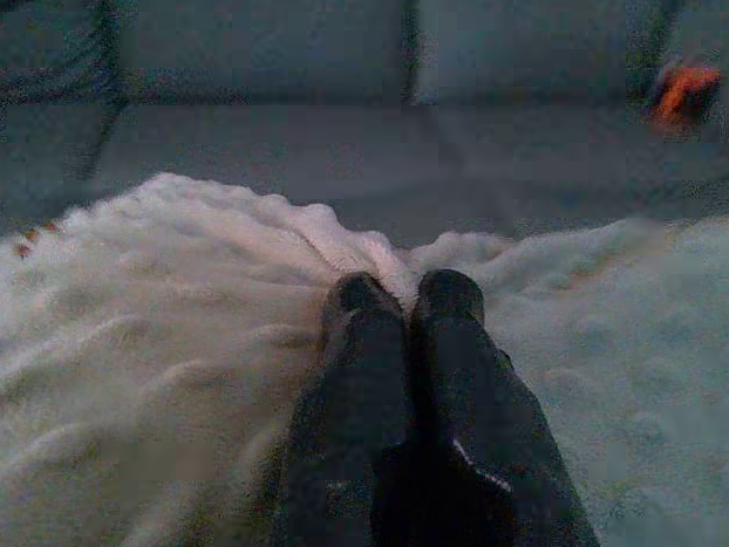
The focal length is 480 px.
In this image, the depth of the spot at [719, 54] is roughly 93 centimetres.
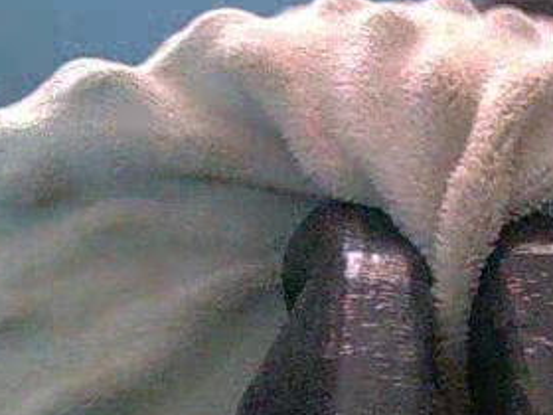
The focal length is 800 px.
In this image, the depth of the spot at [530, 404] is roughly 6 centimetres.
